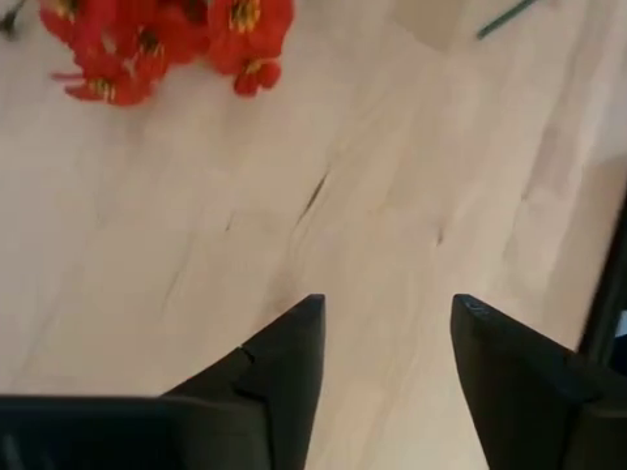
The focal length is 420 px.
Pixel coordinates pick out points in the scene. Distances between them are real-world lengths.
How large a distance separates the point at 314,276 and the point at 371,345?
0.059m

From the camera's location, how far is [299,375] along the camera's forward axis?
0.254 ft

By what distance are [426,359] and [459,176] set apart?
0.127 m

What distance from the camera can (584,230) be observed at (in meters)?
0.327

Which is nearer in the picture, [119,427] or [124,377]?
[119,427]

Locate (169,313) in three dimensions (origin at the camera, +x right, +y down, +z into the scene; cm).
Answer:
(-7.7, 4.2, 23.0)

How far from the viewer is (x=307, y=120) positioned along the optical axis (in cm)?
25.7

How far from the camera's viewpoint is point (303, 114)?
0.257m

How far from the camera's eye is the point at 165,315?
229 millimetres

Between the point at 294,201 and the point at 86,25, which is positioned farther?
the point at 294,201

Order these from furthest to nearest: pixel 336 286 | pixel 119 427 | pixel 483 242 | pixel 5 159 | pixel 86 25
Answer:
1. pixel 483 242
2. pixel 336 286
3. pixel 5 159
4. pixel 86 25
5. pixel 119 427

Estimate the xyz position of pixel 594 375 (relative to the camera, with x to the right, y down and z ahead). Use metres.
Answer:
(0.042, 0.021, 0.060)

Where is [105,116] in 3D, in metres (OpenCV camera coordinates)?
(-0.107, -0.061, 0.224)

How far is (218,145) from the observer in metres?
0.241

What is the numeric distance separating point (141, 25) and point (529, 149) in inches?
10.62

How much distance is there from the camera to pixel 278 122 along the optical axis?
0.825ft

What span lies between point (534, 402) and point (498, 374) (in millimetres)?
12

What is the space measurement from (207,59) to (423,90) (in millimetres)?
141

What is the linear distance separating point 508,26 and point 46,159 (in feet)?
1.037

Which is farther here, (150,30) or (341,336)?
(341,336)

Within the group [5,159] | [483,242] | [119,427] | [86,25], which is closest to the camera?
[119,427]

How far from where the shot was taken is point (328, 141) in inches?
10.27

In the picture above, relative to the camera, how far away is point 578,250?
32.4cm
